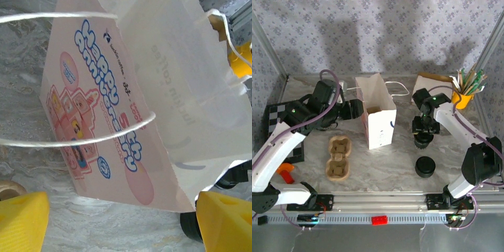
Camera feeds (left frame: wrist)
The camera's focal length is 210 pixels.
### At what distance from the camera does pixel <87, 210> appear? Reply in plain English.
That's 388 millimetres.

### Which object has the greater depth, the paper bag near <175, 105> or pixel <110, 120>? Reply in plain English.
The paper bag near <175, 105>.

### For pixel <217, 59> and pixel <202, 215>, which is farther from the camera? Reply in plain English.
Pixel <217, 59> sits farther back.

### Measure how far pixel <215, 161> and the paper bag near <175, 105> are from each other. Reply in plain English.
Roughly 81 millimetres.

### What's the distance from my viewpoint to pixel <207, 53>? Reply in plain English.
203 millimetres from the camera.

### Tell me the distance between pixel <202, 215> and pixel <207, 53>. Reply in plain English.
They're about 165 millimetres apart.

